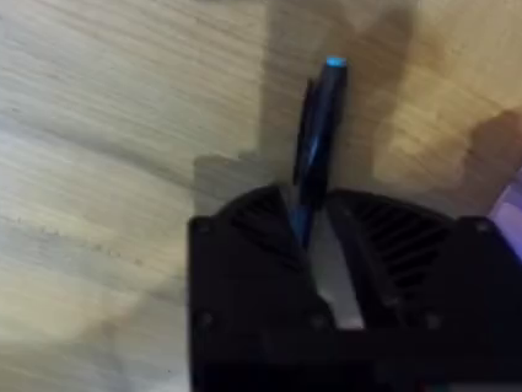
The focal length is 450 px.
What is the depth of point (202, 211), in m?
0.208
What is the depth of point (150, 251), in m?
0.214
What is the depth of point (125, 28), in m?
0.177
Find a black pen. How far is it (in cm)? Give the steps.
Pixel: (313, 152)
Edge pixels: (297, 148), (330, 154)
Size in pixels = sqrt((330 - 297)**2 + (154 - 148)**2) = 34 px
Physical size ~ 1.5 cm
Distance = focal length * physical size / size in pixels = 450 * 1.5 / 34 = 19.9 cm
